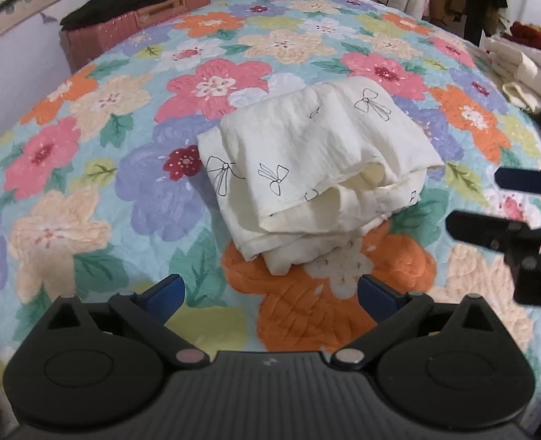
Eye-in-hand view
Question: I'd like the distance from the camera to the spot at pixel (307, 52). Answer in a sentence.
Answer: The camera is separated from the spot at pixel (307, 52) by 16.0 inches.

Question: Give me the direct distance from the spot at pixel (146, 118) to the bed located at (83, 222). Answer in a sentence.
Answer: The real-world distance between the spot at pixel (146, 118) and the bed located at (83, 222) is approximately 6.4 inches.

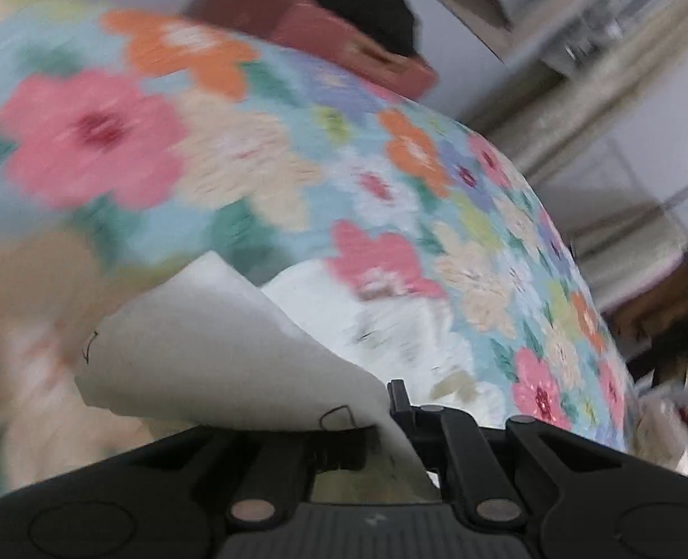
Question: I'd like the distance from the camera to the reddish-brown box located at (351, 41). Answer in a sentence.
Answer: The camera is separated from the reddish-brown box located at (351, 41) by 23.5 inches.

Question: Give me the direct distance from the reddish-brown box located at (351, 41) to the bed located at (471, 263). Answer in a sentence.
Answer: The real-world distance between the reddish-brown box located at (351, 41) and the bed located at (471, 263) is approximately 15.8 inches.

